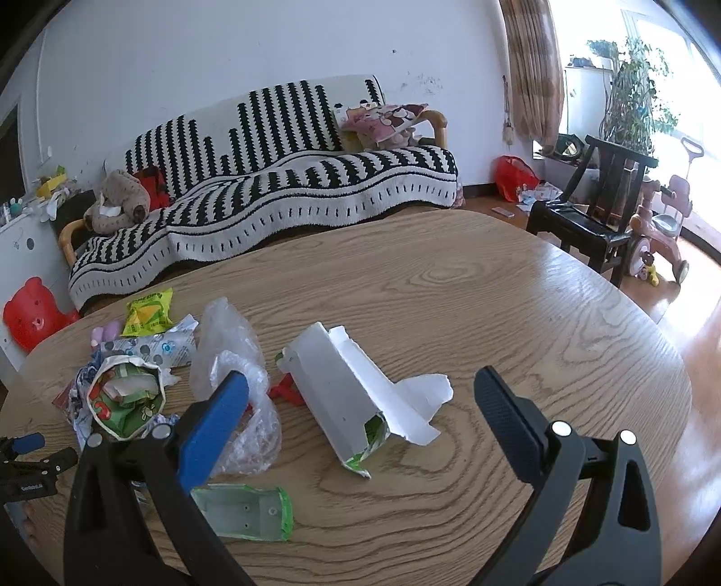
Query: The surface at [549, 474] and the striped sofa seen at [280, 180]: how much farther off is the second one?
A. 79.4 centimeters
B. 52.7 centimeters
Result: A
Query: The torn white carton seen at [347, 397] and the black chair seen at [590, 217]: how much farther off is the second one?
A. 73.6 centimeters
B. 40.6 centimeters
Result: A
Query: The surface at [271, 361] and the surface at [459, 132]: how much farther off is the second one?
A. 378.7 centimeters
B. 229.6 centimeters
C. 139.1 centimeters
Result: C
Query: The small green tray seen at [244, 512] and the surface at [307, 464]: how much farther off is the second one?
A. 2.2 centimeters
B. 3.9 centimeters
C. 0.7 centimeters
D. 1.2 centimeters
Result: B
